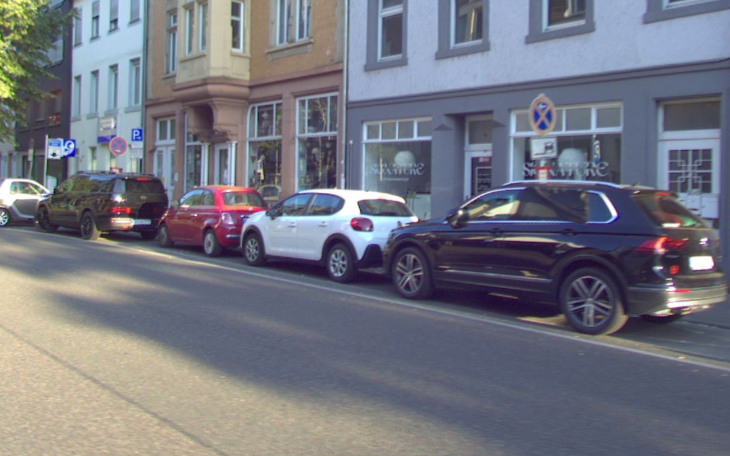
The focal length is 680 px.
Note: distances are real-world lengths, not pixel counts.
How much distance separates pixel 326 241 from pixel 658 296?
5.44 meters

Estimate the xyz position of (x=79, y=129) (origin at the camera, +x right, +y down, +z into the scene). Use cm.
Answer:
(-1339, -448, 3101)

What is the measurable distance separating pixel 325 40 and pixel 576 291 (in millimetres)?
12018

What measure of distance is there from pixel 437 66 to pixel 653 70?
15.9 feet

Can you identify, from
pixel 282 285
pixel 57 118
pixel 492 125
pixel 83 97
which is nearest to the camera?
pixel 282 285

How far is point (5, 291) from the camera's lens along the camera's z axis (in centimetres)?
932

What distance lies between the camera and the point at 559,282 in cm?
774

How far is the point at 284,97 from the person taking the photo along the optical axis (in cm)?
1899

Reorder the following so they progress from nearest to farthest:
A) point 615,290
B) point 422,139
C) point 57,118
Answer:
1. point 615,290
2. point 422,139
3. point 57,118

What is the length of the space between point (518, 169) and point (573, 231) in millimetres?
6493

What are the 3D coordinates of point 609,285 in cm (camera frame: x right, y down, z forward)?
(256, 58, 724)

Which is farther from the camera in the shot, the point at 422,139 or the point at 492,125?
the point at 422,139

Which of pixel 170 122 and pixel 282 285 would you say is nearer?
pixel 282 285

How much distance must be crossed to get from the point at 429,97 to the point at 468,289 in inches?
288

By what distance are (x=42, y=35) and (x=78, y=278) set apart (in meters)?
17.9

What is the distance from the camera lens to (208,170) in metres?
22.0

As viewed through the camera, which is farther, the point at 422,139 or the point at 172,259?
the point at 422,139

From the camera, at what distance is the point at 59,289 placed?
966 centimetres

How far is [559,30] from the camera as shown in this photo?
12861mm

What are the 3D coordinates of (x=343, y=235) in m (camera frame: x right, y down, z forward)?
(-0.35, 0.11, 10.70)

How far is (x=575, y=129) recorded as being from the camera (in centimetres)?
1262

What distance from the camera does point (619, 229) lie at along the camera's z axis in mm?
7346

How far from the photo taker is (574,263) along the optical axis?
7478 millimetres
